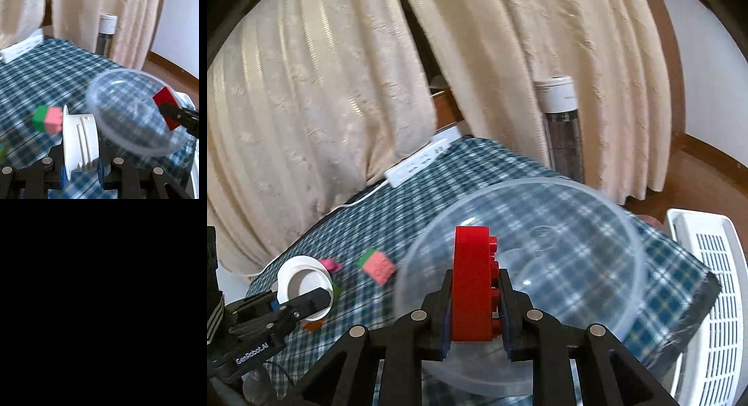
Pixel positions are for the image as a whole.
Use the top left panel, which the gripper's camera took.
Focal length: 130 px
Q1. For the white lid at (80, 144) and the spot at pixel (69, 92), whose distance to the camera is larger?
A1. That's the spot at pixel (69, 92).

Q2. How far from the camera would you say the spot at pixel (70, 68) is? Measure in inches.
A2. Maybe 13.6 in.

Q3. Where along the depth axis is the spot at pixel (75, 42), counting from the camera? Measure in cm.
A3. Approximately 58.8 cm.

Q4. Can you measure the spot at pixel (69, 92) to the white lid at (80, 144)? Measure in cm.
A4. It's about 20.0 cm.

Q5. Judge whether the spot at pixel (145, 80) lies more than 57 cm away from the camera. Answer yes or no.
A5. no

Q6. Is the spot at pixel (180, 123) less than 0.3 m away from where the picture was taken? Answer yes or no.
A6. yes

